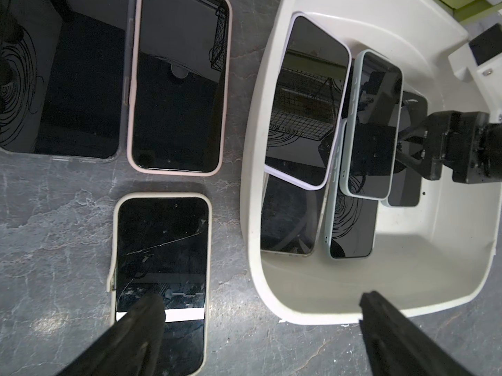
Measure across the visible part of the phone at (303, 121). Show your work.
Real size ~ 14.8 cm
Edges: (290, 183), (323, 28)
Apparent size = sqrt((323 - 290)**2 + (183 - 28)**2) = 158 px
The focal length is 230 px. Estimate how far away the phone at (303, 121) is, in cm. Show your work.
Distance = focal length * real size / apparent size = 230 * 14.8 / 158 = 21.5 cm
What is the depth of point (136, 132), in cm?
18.2
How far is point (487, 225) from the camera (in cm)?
30.5
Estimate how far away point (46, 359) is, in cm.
16.9
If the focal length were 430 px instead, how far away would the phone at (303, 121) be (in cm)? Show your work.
Distance = focal length * real size / apparent size = 430 * 14.8 / 158 = 40.3 cm
